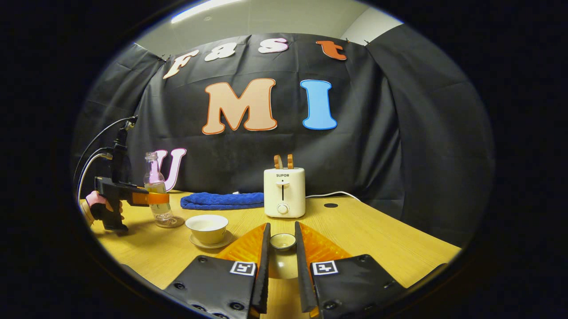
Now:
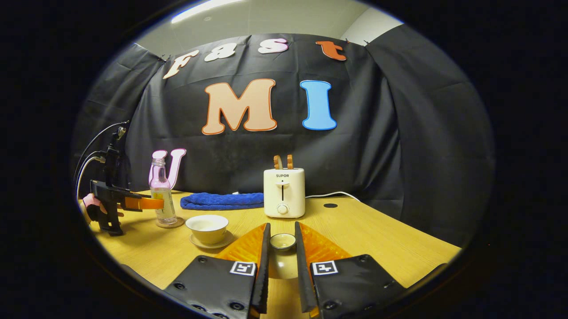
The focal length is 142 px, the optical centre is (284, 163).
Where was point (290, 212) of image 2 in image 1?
[290, 212]
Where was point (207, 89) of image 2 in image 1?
[207, 89]
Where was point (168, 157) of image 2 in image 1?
[169, 157]
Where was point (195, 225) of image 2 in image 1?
[195, 225]
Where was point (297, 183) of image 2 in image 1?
[297, 182]
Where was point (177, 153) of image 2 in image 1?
[177, 152]
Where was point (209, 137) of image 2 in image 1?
[209, 137]
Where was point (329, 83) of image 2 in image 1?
[330, 83]
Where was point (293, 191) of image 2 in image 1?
[294, 191]
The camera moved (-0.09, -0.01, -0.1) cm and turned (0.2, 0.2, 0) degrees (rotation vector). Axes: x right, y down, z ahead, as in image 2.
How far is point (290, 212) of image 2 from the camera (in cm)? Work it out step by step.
In image 1: (290, 212)
Lens distortion: too large to triangulate
Estimated depth ≈ 40.6 cm
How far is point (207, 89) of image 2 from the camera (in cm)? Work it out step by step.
In image 1: (207, 89)
Lens distortion: too large to triangulate
Estimated depth ≈ 63.7 cm
